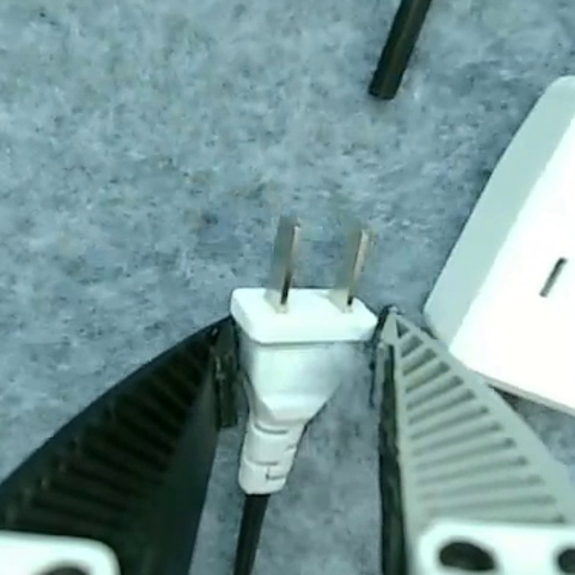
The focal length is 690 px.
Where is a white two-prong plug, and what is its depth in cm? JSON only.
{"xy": [302, 337], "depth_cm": 11.5}
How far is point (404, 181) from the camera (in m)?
0.120
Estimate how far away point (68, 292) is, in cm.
12.7
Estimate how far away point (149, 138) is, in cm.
11.9
